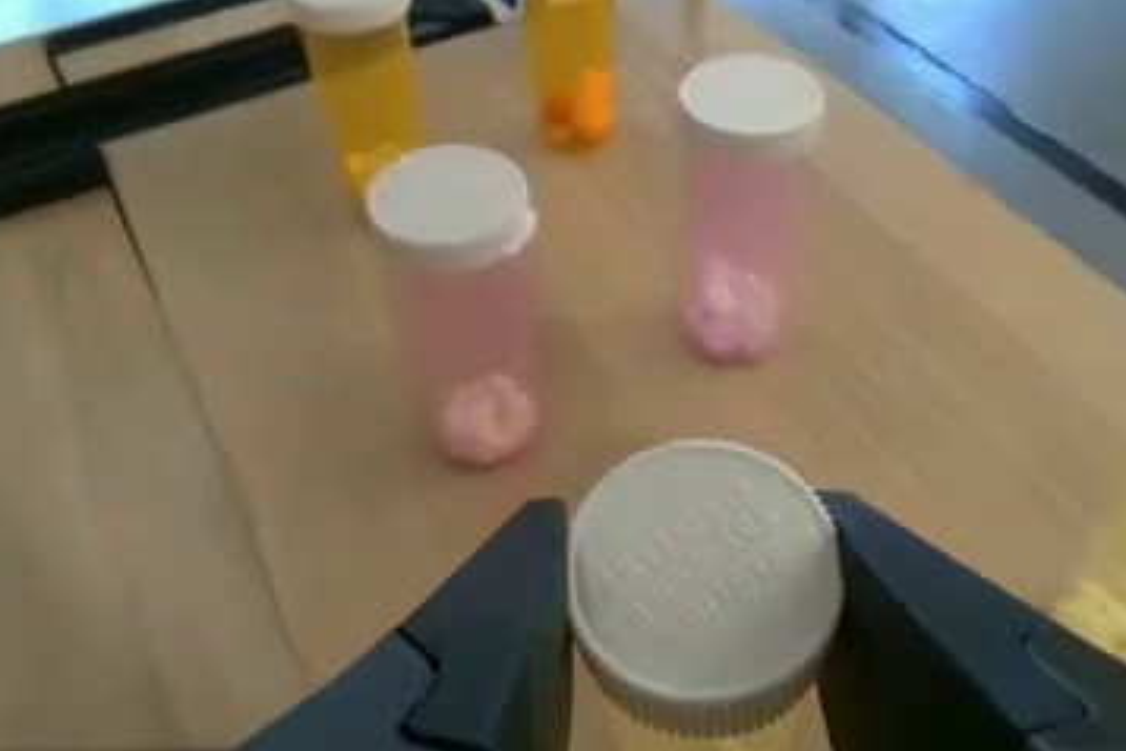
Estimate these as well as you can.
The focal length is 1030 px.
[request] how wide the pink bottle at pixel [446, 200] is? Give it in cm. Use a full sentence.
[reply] Width-wise, the pink bottle at pixel [446, 200] comes in at 2.5 centimetres.
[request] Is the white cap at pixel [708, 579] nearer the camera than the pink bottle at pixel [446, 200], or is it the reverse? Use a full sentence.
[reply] Between the white cap at pixel [708, 579] and the pink bottle at pixel [446, 200], the lens is nearest to the white cap.
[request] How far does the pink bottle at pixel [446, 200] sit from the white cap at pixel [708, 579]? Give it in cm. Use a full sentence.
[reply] The vector from the white cap at pixel [708, 579] to the pink bottle at pixel [446, 200] has a length of 9.6 centimetres.
